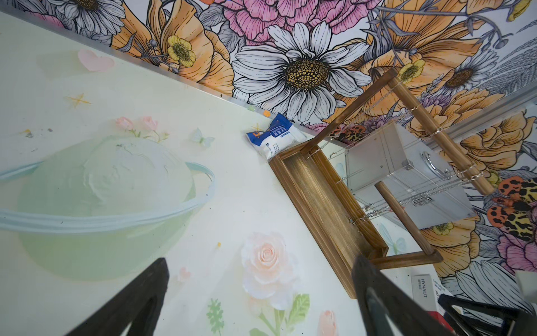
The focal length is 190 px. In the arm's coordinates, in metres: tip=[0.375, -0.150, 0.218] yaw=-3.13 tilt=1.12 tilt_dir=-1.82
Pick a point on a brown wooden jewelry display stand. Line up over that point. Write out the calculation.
Brown wooden jewelry display stand: at (345, 236)
Going straight down, the gripper lands at: (188, 285)
Offset right in the image ≈ 0.332 m
Offset up in the image ≈ 0.097 m
Image right, in the arm's axes = (cos(yaw), sin(yaw)) = (cos(-3.13), sin(-3.13)) = (-1.000, -0.012)
Image up, in the arm's axes = (-sin(yaw), cos(yaw)) = (0.012, -1.000)
Move = offset right × image right + offset up × image up = 0.332 × (-1.000, -0.012) + 0.097 × (0.012, -1.000) = (-0.331, -0.101) m
New position = tip + move = (0.375, -0.150) + (-0.331, -0.101) = (0.044, -0.251) m
Length of the move = √((-0.331)² + (-0.101)²) = 0.346 m
Already lined up (within 0.02 m)? 0.346 ≥ 0.02, so no
